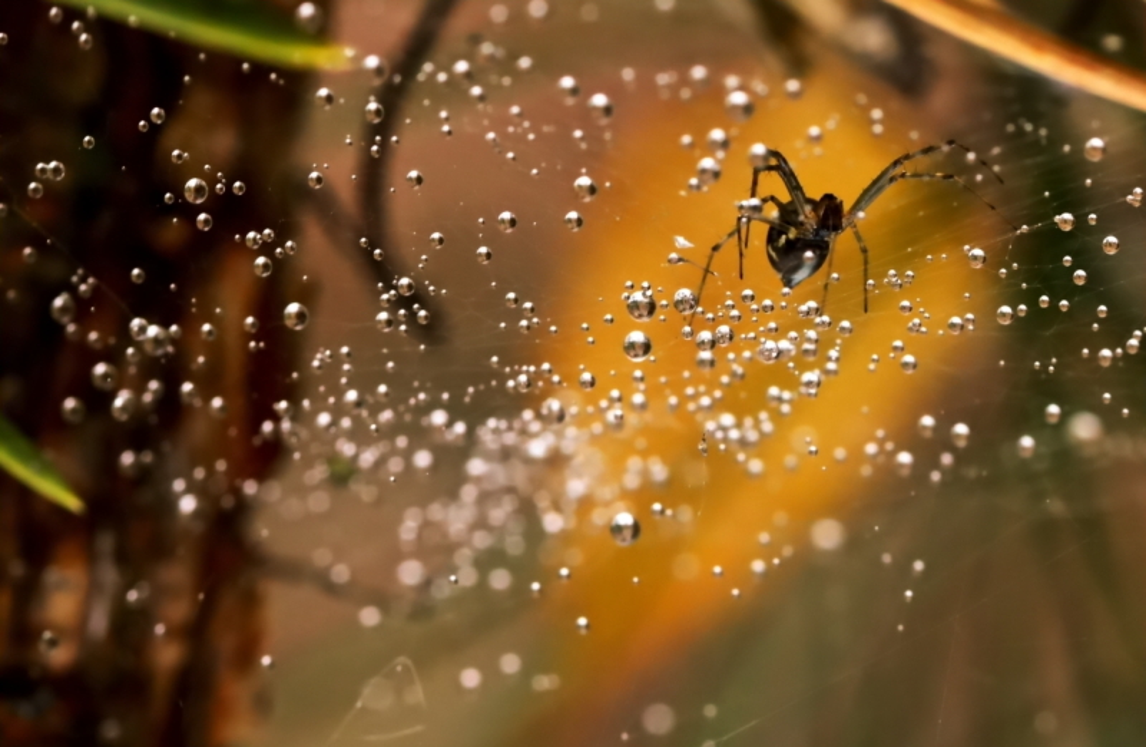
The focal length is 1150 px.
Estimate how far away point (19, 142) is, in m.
0.06
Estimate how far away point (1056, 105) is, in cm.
5.7
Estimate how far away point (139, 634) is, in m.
0.07
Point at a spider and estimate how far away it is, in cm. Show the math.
Position in the image: (814, 215)
Endpoints: (708, 255), (983, 161)
Size in the image = √((983 - 708)² + (255 - 161)²) = 291 px
Real size ≈ 1.3 cm
Depth = focal length · real size / size in the image = 1150 · 1.3 / 291 = 5.1 cm
